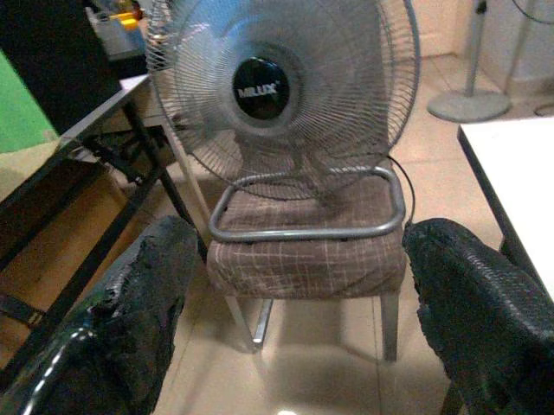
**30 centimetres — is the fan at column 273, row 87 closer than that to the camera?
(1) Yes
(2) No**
(2) No

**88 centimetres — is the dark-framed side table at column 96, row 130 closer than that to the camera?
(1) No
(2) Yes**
(2) Yes

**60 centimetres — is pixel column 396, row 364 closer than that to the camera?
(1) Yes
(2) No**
(2) No

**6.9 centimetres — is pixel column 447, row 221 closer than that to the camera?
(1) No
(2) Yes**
(1) No

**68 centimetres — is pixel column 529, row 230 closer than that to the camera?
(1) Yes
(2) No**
(1) Yes

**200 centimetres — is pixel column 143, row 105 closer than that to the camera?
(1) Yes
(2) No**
(1) Yes

